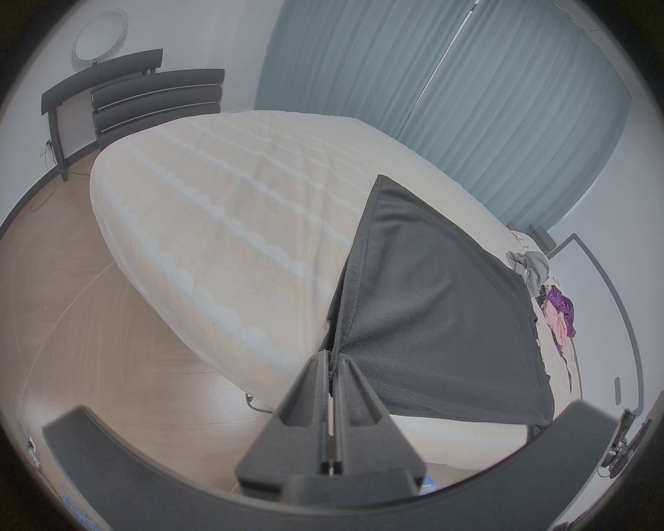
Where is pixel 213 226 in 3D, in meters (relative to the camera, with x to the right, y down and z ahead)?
(-0.122, -0.040, 0.164)

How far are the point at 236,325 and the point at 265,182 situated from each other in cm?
19.9

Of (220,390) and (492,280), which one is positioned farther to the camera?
(220,390)

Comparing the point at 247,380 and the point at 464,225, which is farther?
the point at 464,225

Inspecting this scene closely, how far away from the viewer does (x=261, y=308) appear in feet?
0.465

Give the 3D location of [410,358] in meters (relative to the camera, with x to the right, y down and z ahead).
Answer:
(0.074, 0.086, 0.147)

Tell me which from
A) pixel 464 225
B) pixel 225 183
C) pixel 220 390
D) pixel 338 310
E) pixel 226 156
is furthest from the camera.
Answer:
pixel 464 225

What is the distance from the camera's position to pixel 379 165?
464 mm

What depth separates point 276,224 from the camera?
19.7 cm

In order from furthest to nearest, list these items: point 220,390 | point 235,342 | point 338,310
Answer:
point 220,390 > point 338,310 > point 235,342

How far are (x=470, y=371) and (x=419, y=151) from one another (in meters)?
1.667

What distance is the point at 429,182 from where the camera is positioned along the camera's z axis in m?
0.611

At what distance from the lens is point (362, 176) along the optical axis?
36.6 cm

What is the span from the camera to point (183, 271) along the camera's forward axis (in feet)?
0.438

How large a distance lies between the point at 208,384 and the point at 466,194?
151.8cm

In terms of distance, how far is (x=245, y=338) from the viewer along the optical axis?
0.129 metres

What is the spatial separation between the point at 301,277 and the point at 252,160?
0.229m

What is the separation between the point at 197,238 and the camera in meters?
0.151

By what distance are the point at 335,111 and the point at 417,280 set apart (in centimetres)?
182.3

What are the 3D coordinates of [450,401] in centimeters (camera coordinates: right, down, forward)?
(11.9, 13.5, 13.0)

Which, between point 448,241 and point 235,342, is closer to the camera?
point 235,342

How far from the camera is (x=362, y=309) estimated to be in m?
0.157

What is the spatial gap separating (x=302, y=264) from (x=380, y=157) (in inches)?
21.21
